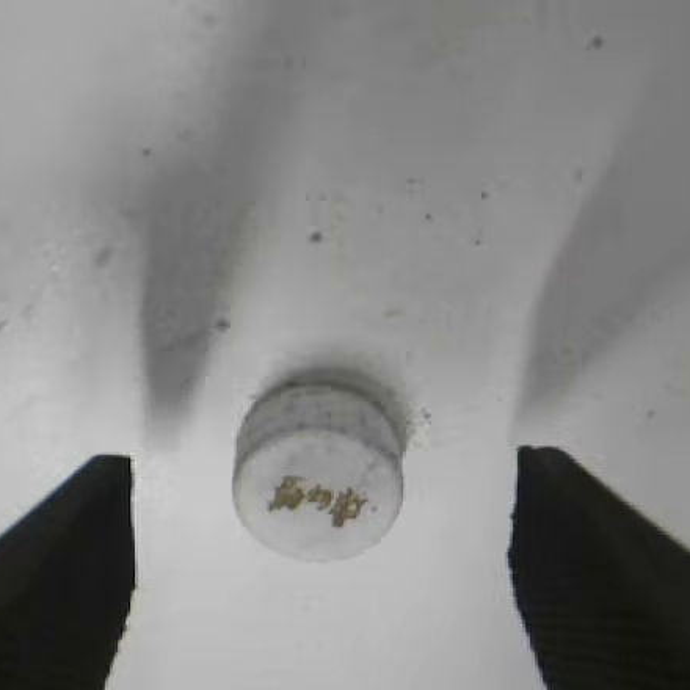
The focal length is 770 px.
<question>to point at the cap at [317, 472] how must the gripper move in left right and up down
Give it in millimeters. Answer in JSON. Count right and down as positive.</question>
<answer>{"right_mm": -1, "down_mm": -6}</answer>
